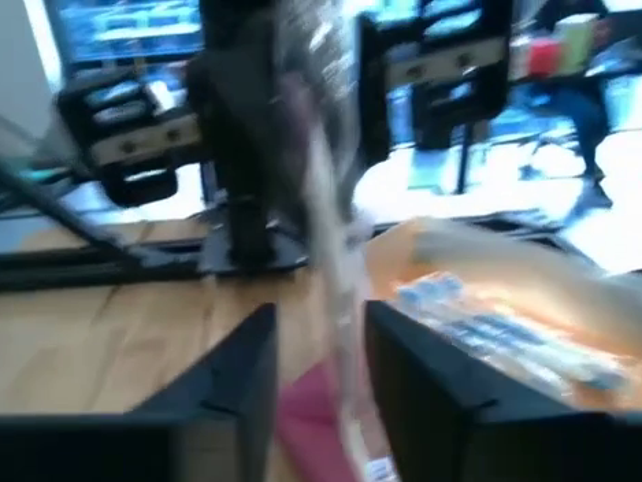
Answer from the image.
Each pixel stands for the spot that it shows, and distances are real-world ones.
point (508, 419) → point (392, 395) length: 3.3 centimeters
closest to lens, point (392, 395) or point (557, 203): point (392, 395)
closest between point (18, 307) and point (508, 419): point (508, 419)
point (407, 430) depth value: 7.8 centimeters
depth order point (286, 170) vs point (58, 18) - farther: point (58, 18)
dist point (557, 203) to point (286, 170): 322.0 centimeters
